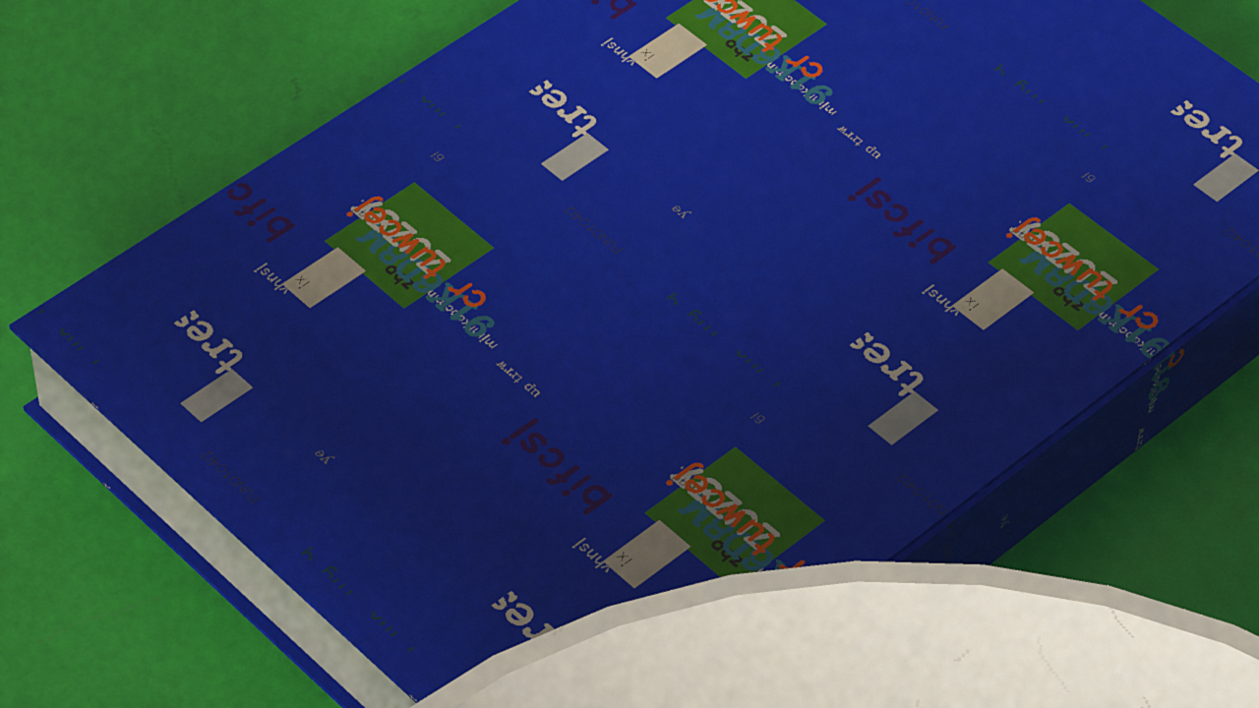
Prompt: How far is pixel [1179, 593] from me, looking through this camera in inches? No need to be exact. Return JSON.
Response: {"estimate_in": 22}

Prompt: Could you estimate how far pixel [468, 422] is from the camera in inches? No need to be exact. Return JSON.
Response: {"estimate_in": 22}

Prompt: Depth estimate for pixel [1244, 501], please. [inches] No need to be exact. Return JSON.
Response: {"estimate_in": 23}

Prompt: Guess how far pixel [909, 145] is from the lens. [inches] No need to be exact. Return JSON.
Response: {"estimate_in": 24}

